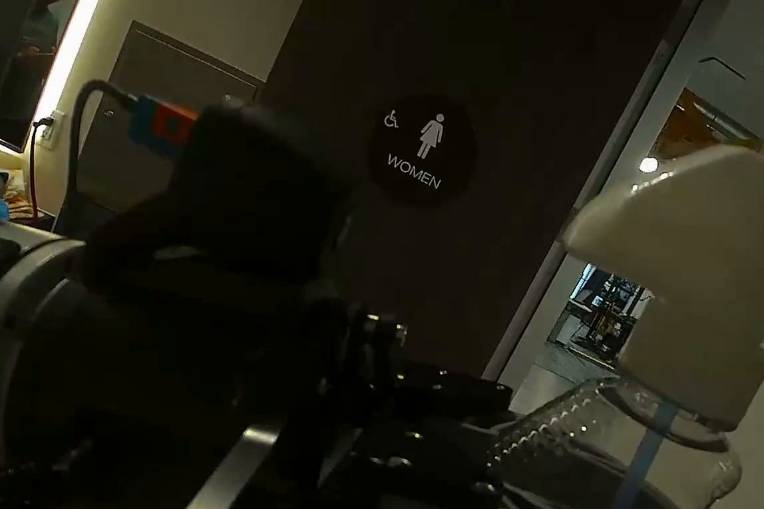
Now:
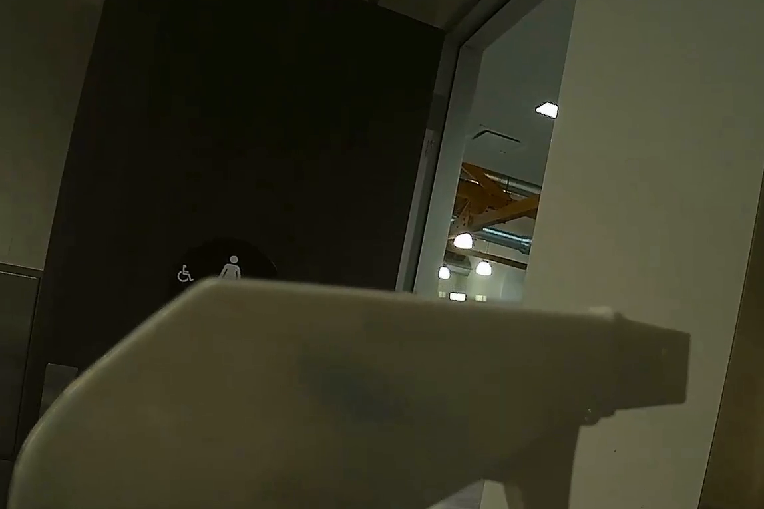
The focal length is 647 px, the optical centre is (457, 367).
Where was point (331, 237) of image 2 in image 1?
[536, 122]
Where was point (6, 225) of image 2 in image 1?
[240, 32]
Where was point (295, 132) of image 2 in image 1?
[532, 8]
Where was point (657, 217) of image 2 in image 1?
out of view
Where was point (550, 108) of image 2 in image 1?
out of view
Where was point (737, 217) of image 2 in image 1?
out of view
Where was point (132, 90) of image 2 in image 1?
out of view
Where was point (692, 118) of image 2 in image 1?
out of view
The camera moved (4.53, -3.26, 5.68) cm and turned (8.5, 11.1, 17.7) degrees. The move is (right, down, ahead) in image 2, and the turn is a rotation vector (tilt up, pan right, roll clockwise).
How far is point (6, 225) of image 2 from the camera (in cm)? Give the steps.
Match in image 1: (240, 32)
Lens distortion: too large to triangulate
Depth ~ 159.5 cm
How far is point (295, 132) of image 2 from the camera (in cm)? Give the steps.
Match in image 1: (532, 8)
Lens distortion: too large to triangulate
Depth ~ 169.5 cm
